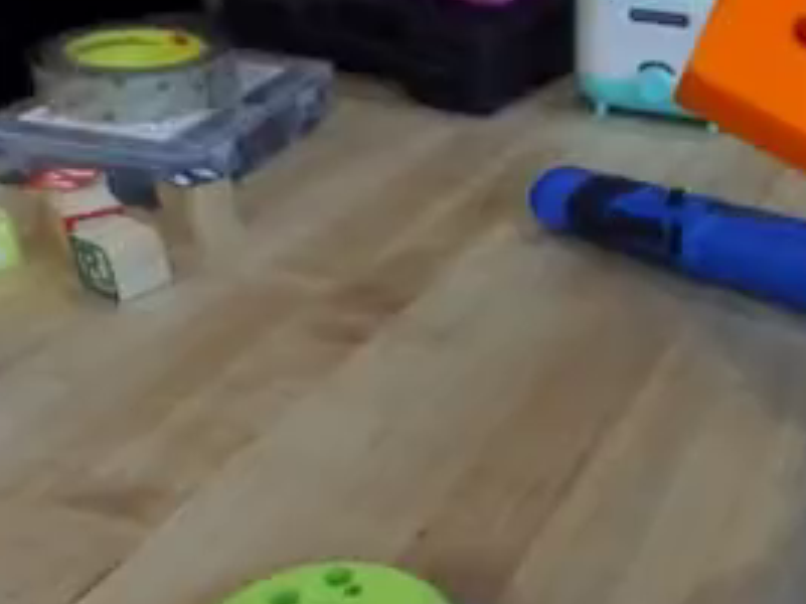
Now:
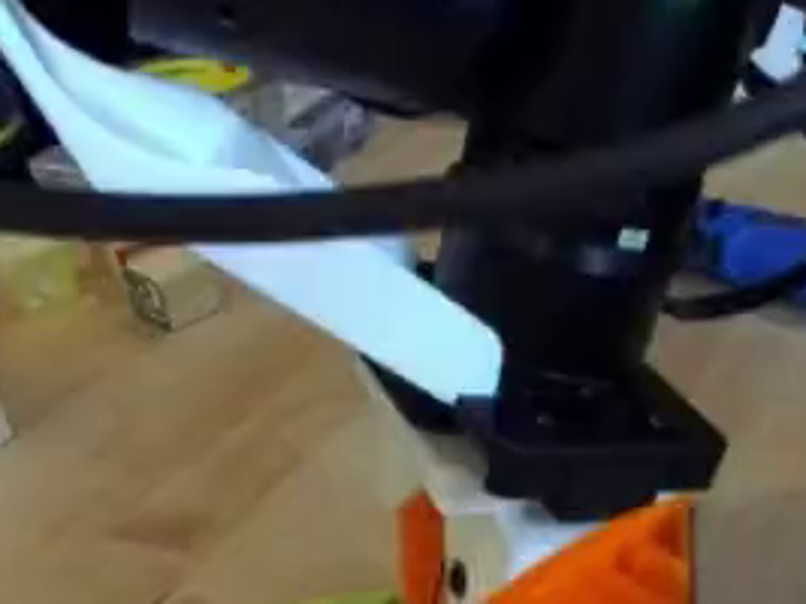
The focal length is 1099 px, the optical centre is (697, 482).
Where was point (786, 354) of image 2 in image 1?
[744, 343]
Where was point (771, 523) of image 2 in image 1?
[730, 505]
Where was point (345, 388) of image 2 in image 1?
[300, 365]
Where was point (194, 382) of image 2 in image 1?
[145, 353]
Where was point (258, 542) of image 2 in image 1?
[213, 512]
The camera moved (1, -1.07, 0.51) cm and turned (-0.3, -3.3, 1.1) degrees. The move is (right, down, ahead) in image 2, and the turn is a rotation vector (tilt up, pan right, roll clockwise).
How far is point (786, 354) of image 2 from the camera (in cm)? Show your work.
Match in image 1: (744, 343)
Lens distortion: small
Corrected for the turn = (744, 343) rotated by (0.3, 3.3, -1.1) degrees = (805, 335)
Disparity in x = 805 − 786 = 19 px
Pixels from centre = 805 − 697 = 108 px
Depth = (focal length × move right − pixels from centre × move ahead) / disparity = (1099 × 1 − 108 × 0.51) / 19 = (1099 − 55.08) / 19 = 1043.92 / 19 = 54.9 cm
